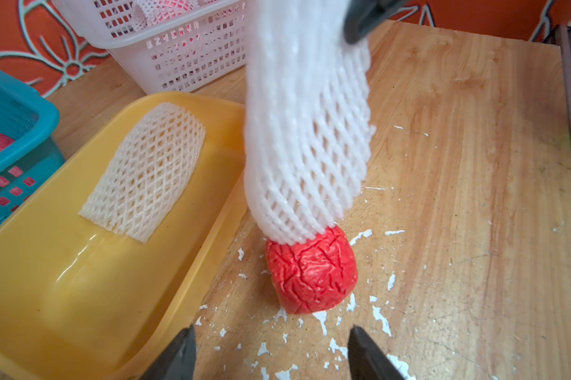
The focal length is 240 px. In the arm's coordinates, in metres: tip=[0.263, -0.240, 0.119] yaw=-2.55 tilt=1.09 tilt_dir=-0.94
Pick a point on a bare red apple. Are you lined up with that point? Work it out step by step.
Bare red apple: pixel (311, 270)
Where the gripper would land if lowered vertically: (282, 360)
Gap right in the image ≈ 0.023 m
Gap up in the image ≈ 0.039 m
Image right, in the arm's axes = (cos(yaw), sin(yaw)) = (cos(-2.55), sin(-2.55)) = (-0.830, -0.558)
Image up, in the arm's axes = (-sin(yaw), cos(yaw)) = (0.558, -0.830)
Move = gap right × image right + gap up × image up = 0.023 × (-0.830, -0.558) + 0.039 × (0.558, -0.830) = (0.003, -0.045) m
New position = tip + move = (0.263, -0.240) + (0.003, -0.045) = (0.266, -0.285) m
Distance to move = √(0.003² + (-0.045)²) = 0.045 m
Lined up (within 0.02 m)? 0.045 ≥ 0.02, so no
